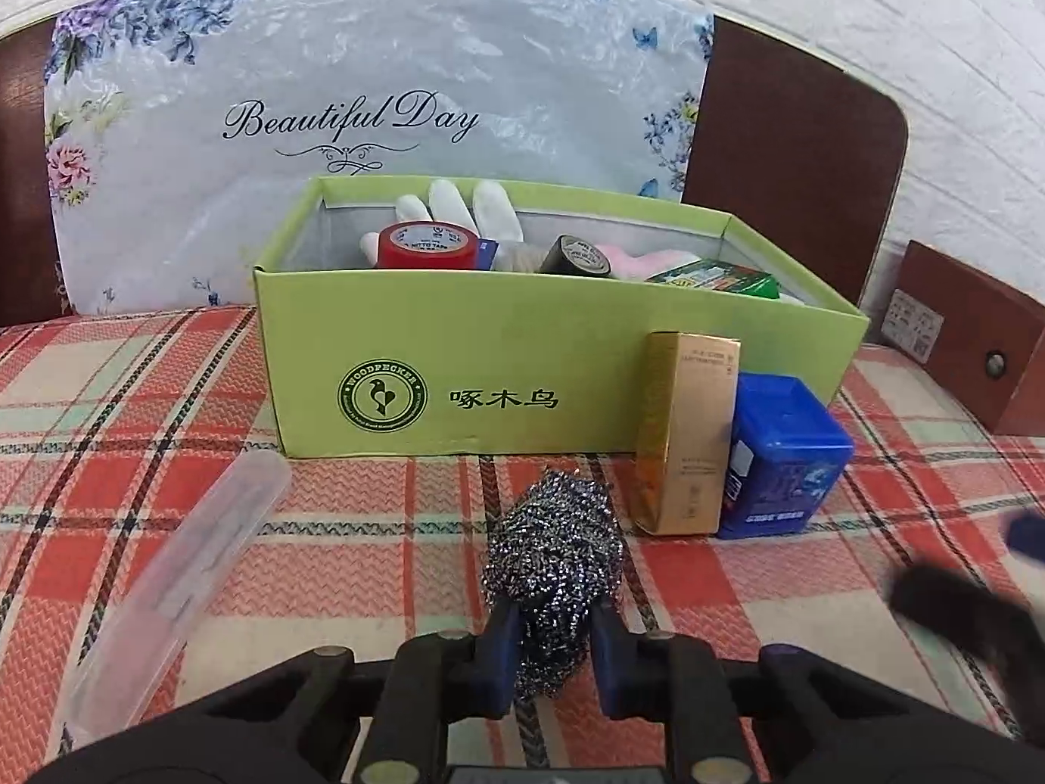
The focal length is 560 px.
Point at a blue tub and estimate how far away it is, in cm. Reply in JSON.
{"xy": [782, 454], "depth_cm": 20.9}
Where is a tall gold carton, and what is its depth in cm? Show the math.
Location: (687, 430)
Edges: (675, 535), (692, 334)
Apparent span = √((692 − 675)² + (535 − 334)²) = 202 px
Actual span ≈ 8.0 cm
Distance = focal length × actual span / apparent span = 560 × 8.0 / 202 = 22.2 cm
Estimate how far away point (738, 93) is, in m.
0.330
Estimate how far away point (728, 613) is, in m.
0.206
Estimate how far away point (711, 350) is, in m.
0.211
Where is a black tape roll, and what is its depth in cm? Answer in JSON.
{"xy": [586, 256], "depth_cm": 26.6}
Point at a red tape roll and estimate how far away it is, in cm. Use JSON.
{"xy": [427, 244], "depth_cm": 23.2}
